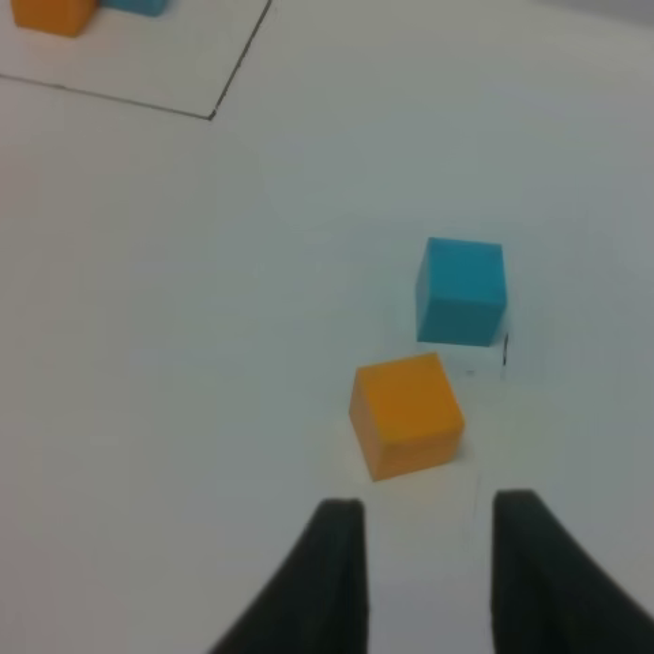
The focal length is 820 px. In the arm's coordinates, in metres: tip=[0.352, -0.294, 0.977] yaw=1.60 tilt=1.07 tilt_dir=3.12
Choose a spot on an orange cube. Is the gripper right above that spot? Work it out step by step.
Orange cube: pixel (408, 416)
Going straight down, the gripper lands: below the picture
Error right in the picture ≈ 0.022 m
Error up in the picture ≈ 0.150 m
Picture right, in the arm's axes = (cos(yaw), sin(yaw)) = (cos(1.60), sin(1.60)) = (-0.029, 1.000)
Picture up, in the arm's axes = (-sin(yaw), cos(yaw)) = (-1.000, -0.029)
Move = error right * picture right + error up * picture up = 0.022 * (-0.029, 1.000) + 0.150 * (-1.000, -0.029) = (-0.151, 0.018) m
Target = tip + move = (0.352, -0.294) + (-0.151, 0.018) = (0.201, -0.276) m
Length of the move = sqrt((-0.151)^2 + 0.018^2) = 0.152 m
Lined up (within 0.02 m)? 0.152 >= 0.02, so no
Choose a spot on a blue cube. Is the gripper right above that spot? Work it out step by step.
Blue cube: pixel (462, 289)
Going straight down, the gripper lands: below the picture
Error right in the picture ≈ 0.052 m
Error up in the picture ≈ 0.227 m
Picture right, in the arm's axes = (cos(yaw), sin(yaw)) = (cos(1.60), sin(1.60)) = (-0.029, 1.000)
Picture up, in the arm's axes = (-sin(yaw), cos(yaw)) = (-1.000, -0.029)
Move = error right * picture right + error up * picture up = 0.052 * (-0.029, 1.000) + 0.227 * (-1.000, -0.029) = (-0.229, 0.045) m
Target = tip + move = (0.352, -0.294) + (-0.229, 0.045) = (0.123, -0.249) m
Length of the move = sqrt((-0.229)^2 + 0.045^2) = 0.233 m
Lined up (within 0.02 m)? 0.233 >= 0.02, so no
